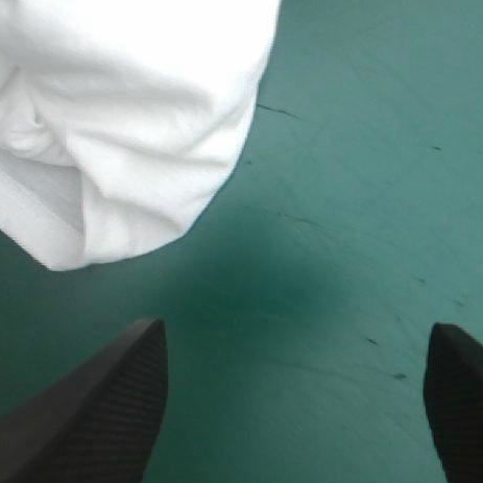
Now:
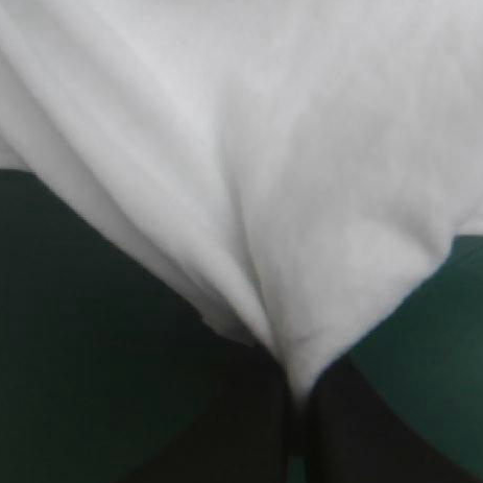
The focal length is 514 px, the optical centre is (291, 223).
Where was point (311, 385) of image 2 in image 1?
on the gripper
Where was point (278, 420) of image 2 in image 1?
on the gripper
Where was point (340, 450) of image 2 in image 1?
on the gripper
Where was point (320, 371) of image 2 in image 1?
on the gripper
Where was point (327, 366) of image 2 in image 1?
on the gripper
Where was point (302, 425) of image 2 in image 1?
on the gripper
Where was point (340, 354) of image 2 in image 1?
on the gripper
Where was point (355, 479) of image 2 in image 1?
on the gripper
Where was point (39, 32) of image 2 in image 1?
out of view
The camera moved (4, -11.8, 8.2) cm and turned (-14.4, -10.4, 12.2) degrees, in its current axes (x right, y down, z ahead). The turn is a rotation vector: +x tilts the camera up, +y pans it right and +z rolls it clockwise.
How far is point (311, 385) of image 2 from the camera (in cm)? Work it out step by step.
Match in image 1: it moves with the camera, so can't triangulate
Depth by eye: about 9.2 cm
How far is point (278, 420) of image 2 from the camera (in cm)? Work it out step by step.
Match in image 1: it moves with the camera, so can't triangulate
Depth by eye: about 7.9 cm
